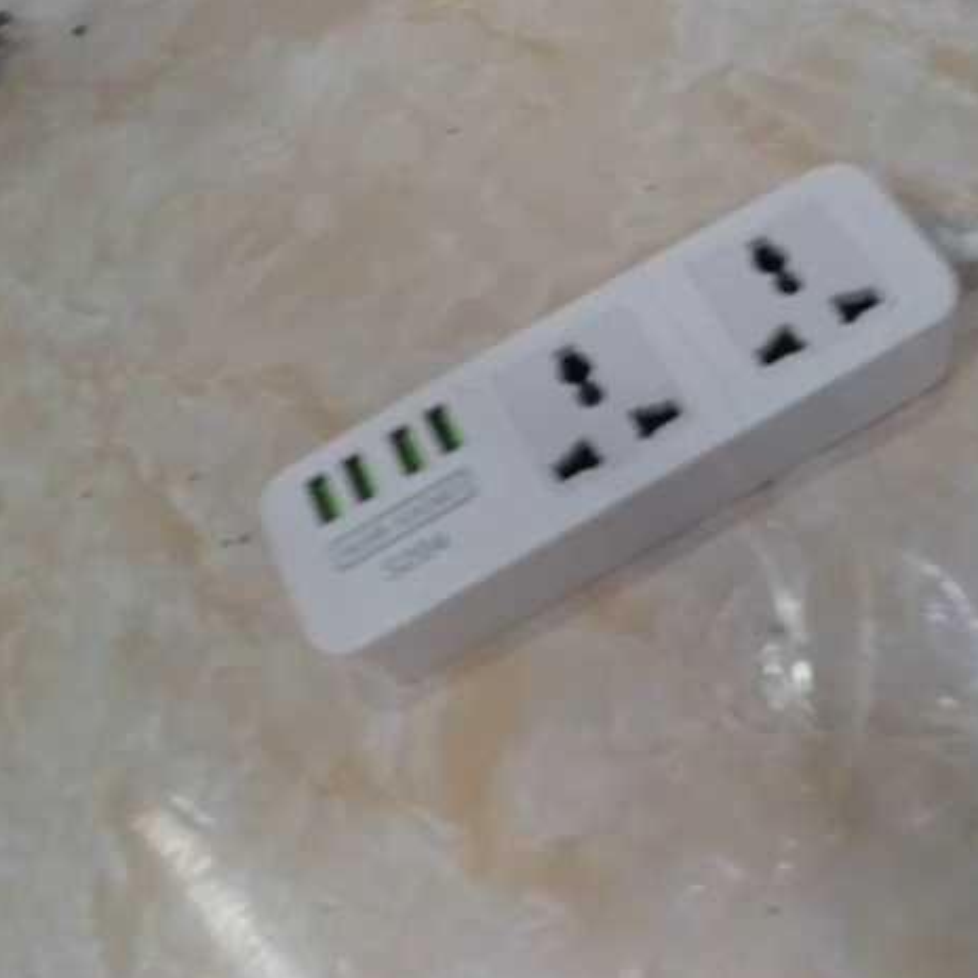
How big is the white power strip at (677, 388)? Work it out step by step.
Physical size ≈ 15.8 cm
Endpoints: (294, 601), (933, 247)
Apparent size = √((933 - 294)² + (601 - 247)²) = 731 px
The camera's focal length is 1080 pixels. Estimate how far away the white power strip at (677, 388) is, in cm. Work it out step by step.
Distance = focal length × physical size / apparent size = 1080 × 15.8 / 731 = 23.3 cm
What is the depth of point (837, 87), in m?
0.285
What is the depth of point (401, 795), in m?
0.236
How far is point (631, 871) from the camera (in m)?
0.220
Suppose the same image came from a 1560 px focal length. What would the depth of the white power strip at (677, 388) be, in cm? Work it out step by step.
Distance = focal length × physical size / apparent size = 1560 × 15.8 / 731 = 33.7 cm
